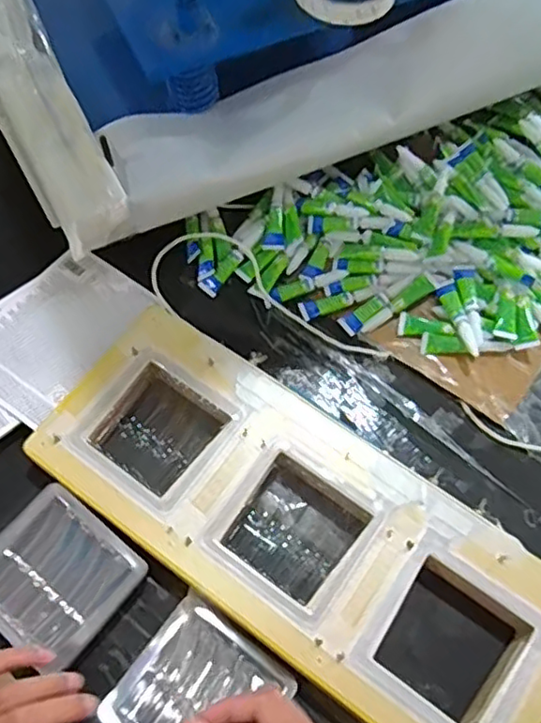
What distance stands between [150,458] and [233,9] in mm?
381

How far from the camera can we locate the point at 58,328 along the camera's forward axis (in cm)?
56.8

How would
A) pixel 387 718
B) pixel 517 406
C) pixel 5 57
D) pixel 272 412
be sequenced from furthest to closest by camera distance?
pixel 5 57, pixel 517 406, pixel 272 412, pixel 387 718

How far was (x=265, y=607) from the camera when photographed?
1.491ft

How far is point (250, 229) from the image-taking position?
2.048ft

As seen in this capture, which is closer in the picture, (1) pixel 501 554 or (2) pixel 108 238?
(1) pixel 501 554

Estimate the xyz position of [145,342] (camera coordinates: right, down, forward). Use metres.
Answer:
(-0.107, -0.016, 0.542)

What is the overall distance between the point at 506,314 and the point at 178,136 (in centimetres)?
33.4

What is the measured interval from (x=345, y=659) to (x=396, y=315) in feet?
0.977

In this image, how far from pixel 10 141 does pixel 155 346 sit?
10.85 inches

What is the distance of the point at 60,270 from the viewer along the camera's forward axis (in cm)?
60.3

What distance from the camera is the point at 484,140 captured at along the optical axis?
66.9 centimetres

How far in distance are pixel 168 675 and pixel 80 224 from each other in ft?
1.226

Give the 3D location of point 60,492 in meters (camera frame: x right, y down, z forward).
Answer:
(-0.166, 0.104, 0.493)

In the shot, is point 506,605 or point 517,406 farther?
point 517,406

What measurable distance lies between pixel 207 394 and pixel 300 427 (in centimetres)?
8.2

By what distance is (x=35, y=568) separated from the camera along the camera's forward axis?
473 millimetres

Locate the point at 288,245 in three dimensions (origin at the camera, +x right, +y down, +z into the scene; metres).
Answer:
(0.017, -0.111, 0.616)

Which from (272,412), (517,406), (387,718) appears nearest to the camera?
(387,718)

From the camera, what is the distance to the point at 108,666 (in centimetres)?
47.3

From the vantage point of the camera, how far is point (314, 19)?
0.560 m

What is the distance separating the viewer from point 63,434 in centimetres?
50.4

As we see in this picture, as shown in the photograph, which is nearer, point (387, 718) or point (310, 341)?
point (387, 718)
